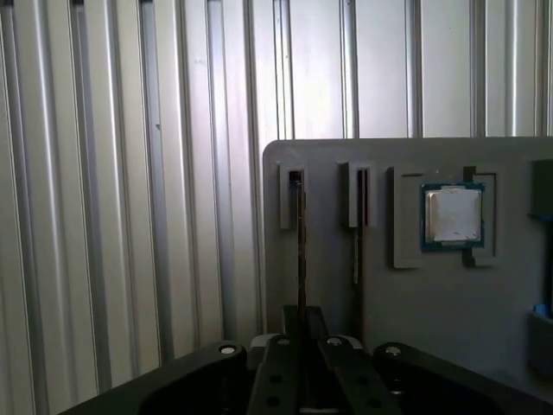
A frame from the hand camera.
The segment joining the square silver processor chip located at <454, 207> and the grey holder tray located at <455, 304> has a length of 62 mm.
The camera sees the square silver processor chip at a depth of 193 mm.
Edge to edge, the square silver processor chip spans 32 mm.
